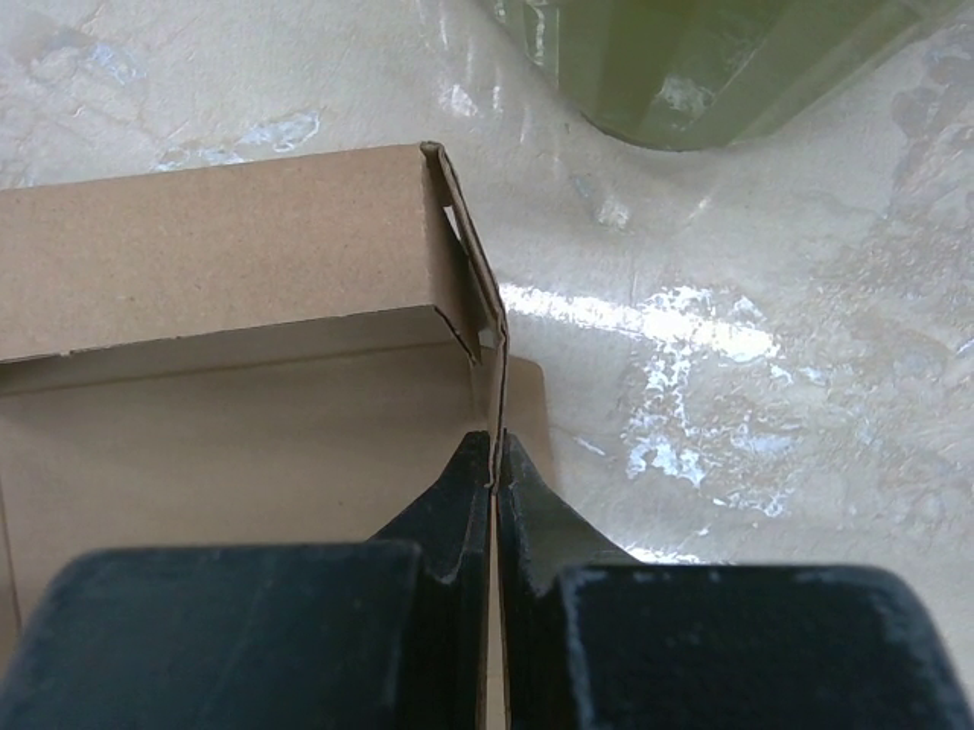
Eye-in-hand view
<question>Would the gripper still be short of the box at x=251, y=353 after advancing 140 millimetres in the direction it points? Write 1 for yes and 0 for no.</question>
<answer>0</answer>
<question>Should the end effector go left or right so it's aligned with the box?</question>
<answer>left</answer>
